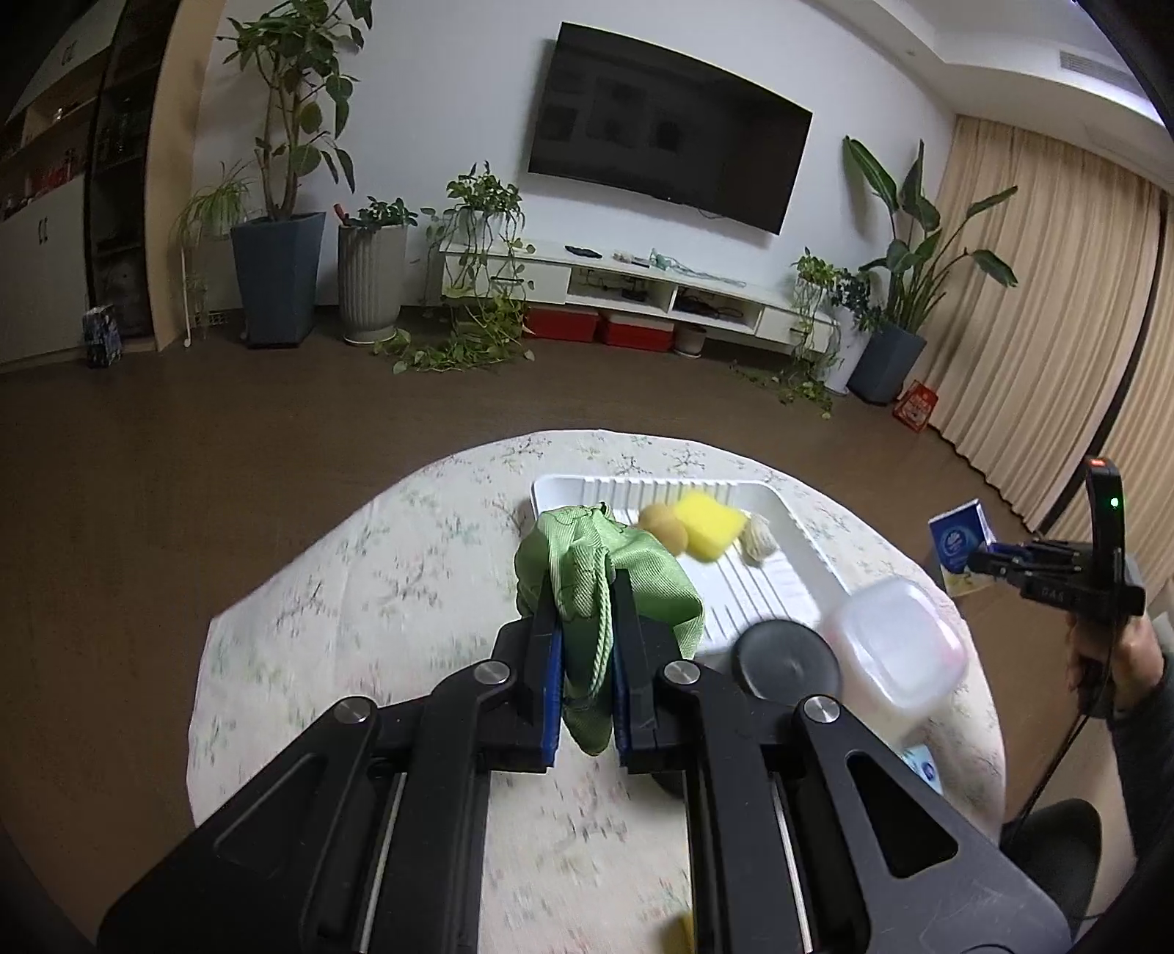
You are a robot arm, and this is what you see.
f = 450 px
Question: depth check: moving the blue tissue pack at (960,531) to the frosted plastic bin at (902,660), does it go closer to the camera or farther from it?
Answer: closer

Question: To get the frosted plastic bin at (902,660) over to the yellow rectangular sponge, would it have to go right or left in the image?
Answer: left

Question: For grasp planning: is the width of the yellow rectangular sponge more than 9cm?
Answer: nope

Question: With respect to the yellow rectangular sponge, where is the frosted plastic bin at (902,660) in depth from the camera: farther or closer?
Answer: closer

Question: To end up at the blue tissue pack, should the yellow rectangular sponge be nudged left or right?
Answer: right

